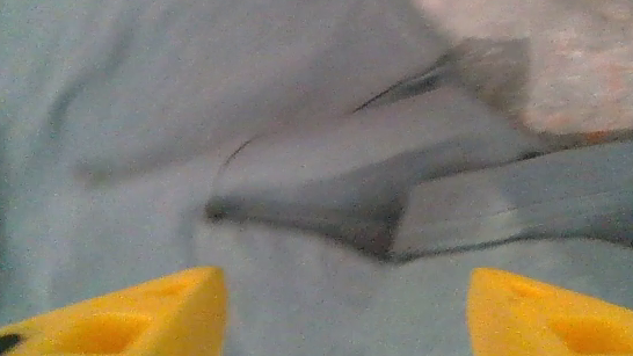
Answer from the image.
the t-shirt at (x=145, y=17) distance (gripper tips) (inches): 6
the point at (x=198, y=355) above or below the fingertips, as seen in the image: below
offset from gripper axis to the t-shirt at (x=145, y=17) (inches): left: 3 / up: 1
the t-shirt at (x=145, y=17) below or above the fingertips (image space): above
